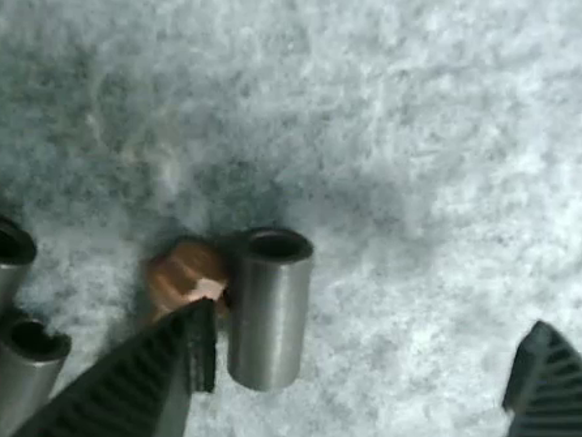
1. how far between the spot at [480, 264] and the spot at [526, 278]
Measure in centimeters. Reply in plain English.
Between the spot at [480, 264] and the spot at [526, 278], the distance is 1.1 centimetres.
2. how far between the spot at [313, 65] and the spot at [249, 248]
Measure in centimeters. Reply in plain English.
Between the spot at [313, 65] and the spot at [249, 248], the distance is 4.0 centimetres.
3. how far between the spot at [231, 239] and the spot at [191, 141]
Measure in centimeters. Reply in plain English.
Between the spot at [231, 239] and the spot at [191, 141], the distance is 2.4 centimetres.
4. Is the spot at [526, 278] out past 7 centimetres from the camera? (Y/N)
Y
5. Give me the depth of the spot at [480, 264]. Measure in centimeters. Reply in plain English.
The z-distance from the camera to the spot at [480, 264] is 13.4 centimetres.
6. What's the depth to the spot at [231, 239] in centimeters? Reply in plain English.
The camera is separated from the spot at [231, 239] by 13.1 centimetres.
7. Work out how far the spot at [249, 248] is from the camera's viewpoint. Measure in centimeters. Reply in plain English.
From where the picture was taken, the spot at [249, 248] is about 12.4 centimetres away.
